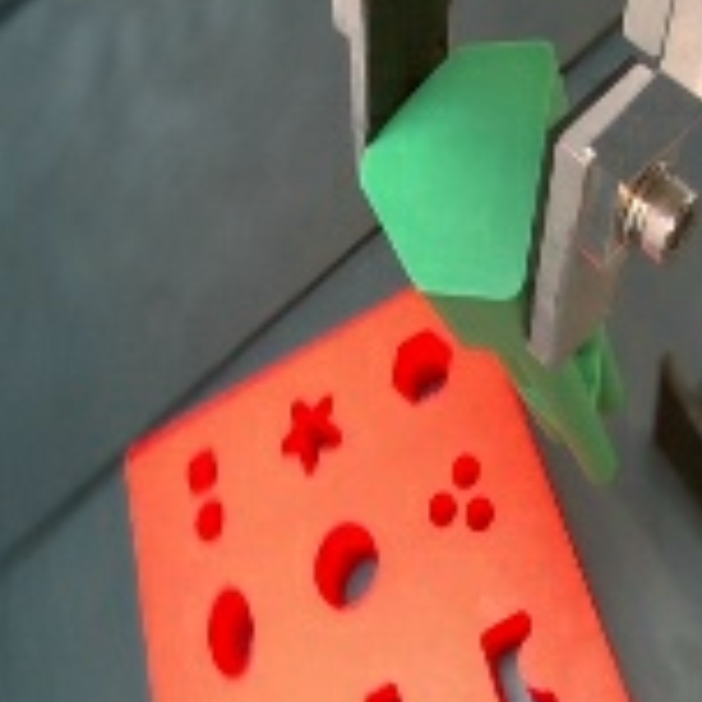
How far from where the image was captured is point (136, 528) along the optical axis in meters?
0.442

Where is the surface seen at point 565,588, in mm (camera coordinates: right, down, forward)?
(107, 89, 350)

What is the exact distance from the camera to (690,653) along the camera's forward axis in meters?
0.364

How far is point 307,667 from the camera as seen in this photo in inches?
14.89

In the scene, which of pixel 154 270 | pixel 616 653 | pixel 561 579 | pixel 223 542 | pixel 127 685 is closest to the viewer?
pixel 561 579

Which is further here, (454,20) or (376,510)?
(454,20)

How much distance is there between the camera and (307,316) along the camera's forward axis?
0.520 m

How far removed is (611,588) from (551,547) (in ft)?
0.193

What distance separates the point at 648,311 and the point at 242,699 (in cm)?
29.6

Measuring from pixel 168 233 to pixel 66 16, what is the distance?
115 mm

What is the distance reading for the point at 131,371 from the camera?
51.2 centimetres

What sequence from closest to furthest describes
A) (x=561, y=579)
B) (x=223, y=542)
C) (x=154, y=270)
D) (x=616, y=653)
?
1. (x=561, y=579)
2. (x=616, y=653)
3. (x=223, y=542)
4. (x=154, y=270)

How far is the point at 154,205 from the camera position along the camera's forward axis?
1.630 ft

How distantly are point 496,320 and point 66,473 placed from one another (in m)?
0.443

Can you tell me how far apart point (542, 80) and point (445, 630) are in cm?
26.7

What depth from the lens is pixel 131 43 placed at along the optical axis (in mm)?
479

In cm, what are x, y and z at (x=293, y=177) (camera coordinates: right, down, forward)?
(-3.9, -8.9, 50.7)

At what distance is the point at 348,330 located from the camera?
1.462ft

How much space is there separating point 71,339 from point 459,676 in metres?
0.309

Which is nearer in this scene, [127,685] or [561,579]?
[561,579]

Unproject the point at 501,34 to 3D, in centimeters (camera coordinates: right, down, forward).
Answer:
(10.7, -16.9, 51.1)

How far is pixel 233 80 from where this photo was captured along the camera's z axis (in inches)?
19.34

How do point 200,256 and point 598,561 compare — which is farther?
point 200,256
